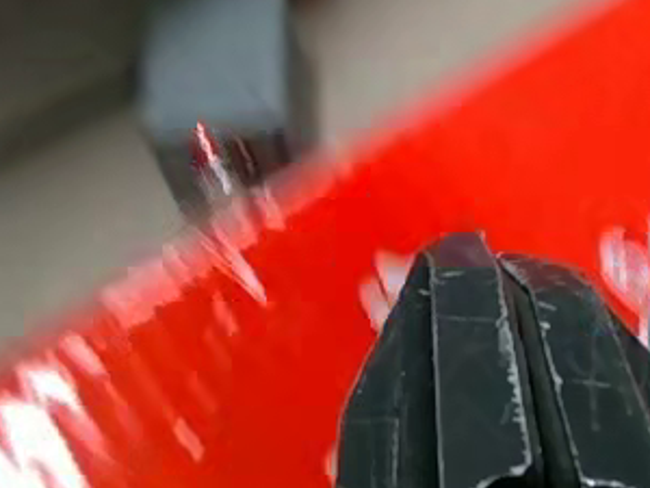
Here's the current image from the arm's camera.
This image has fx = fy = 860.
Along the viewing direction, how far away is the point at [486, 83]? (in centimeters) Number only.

13.7

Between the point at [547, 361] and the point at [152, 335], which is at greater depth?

point at [152, 335]

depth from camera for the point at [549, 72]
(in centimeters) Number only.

13.6

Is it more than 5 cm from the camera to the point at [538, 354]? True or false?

true

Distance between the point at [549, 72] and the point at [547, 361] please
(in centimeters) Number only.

7.8

